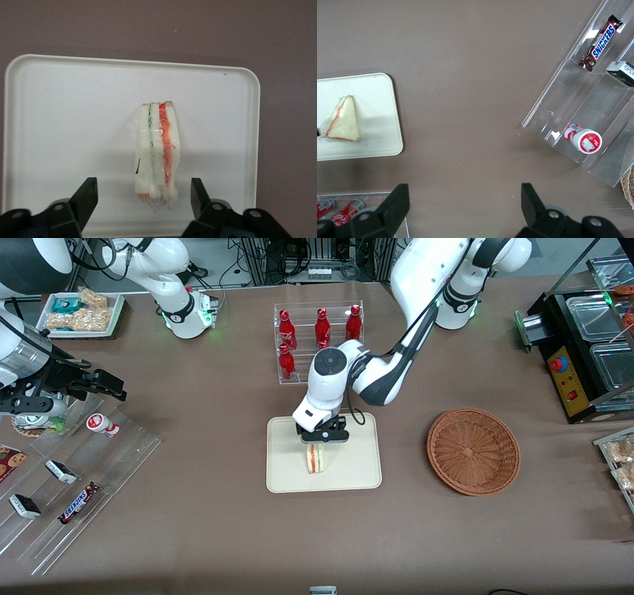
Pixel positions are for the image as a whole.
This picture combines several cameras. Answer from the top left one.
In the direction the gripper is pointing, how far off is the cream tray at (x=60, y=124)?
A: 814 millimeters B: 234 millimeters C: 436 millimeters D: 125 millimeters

D: 125 millimeters

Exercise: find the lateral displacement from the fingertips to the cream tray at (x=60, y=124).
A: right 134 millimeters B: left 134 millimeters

B: left 134 millimeters

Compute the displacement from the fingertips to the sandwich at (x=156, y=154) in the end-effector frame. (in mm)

right 8 millimeters, then up 3 millimeters, then forward 66 millimeters

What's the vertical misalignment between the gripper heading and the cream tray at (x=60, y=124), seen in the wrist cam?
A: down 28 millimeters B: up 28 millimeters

B: up 28 millimeters

